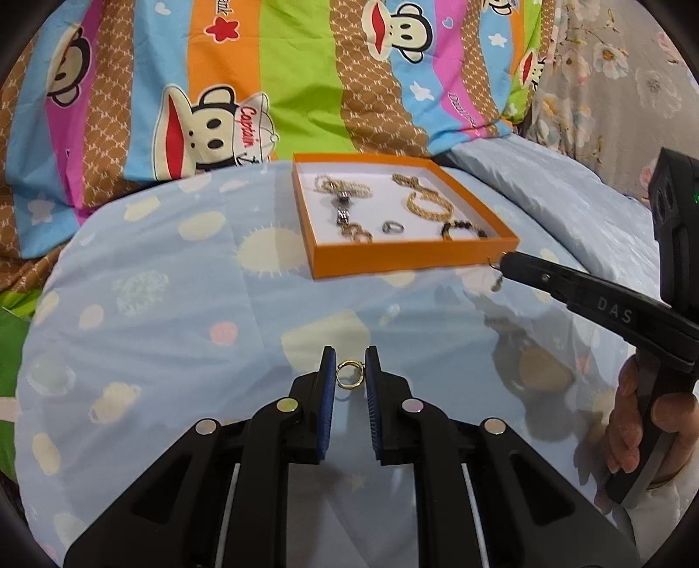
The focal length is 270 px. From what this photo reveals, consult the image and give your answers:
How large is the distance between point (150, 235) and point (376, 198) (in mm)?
255

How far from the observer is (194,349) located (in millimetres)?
145

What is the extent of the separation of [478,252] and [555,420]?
16.0 cm

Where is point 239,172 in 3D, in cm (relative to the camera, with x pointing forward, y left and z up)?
(31.4, 14.5, 14.7)

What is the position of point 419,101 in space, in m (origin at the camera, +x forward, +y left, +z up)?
(0.473, -0.152, 0.396)

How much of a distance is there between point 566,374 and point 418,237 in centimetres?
19.3

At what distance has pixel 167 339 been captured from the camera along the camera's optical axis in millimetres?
146

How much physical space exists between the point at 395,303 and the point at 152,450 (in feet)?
0.614

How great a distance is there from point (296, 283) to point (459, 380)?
0.432 ft

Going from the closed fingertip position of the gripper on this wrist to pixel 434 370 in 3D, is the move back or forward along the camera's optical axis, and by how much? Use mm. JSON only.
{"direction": "forward", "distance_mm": 28}

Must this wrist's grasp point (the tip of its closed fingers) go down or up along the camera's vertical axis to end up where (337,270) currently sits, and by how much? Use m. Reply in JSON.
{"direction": "up", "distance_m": 0.045}

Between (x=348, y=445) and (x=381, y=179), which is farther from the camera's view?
(x=381, y=179)

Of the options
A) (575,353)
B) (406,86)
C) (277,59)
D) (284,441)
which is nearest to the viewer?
(284,441)

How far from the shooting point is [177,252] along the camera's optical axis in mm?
202

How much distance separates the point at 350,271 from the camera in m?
0.202

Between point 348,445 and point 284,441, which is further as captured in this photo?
point 348,445

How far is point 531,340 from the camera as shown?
7.15 inches

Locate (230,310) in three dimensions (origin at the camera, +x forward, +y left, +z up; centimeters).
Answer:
(17.0, 8.1, -1.9)

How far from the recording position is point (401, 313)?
0.610 ft

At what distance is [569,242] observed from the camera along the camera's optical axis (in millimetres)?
297

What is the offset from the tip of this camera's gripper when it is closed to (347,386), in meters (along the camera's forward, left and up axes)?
(0.010, 0.000, -0.022)

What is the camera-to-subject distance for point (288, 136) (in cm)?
40.9

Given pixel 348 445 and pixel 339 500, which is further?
pixel 348 445

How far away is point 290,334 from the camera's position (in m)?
0.163

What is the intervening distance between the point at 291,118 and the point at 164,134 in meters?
0.220

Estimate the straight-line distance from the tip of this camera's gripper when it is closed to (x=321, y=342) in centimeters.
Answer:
3.5

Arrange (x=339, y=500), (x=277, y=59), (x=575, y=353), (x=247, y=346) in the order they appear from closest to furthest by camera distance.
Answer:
1. (x=339, y=500)
2. (x=247, y=346)
3. (x=575, y=353)
4. (x=277, y=59)
